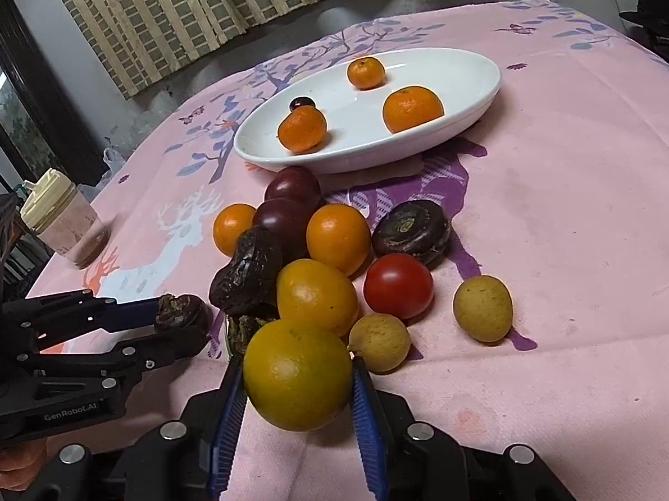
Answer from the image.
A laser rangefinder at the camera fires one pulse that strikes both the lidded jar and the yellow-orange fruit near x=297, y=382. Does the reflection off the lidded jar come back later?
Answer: yes
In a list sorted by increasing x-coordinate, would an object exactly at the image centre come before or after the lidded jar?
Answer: after
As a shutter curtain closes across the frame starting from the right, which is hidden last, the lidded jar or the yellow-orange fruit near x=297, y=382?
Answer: the lidded jar
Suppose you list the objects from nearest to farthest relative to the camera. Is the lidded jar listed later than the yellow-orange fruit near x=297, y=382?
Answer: yes
